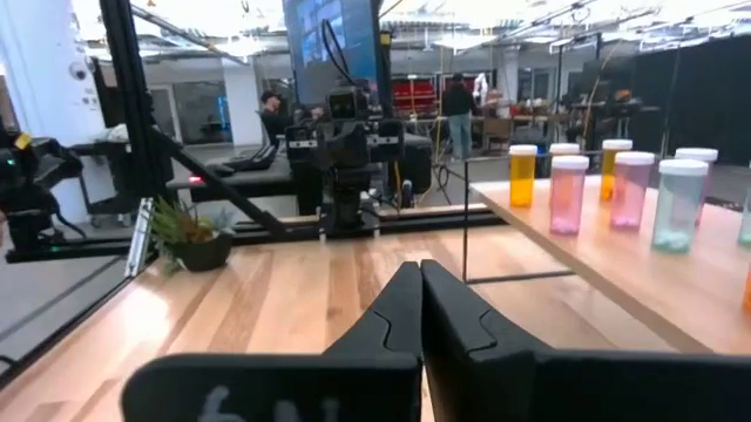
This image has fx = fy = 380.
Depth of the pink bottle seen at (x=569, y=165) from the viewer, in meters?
0.295
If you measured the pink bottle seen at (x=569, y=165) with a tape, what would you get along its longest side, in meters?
0.063
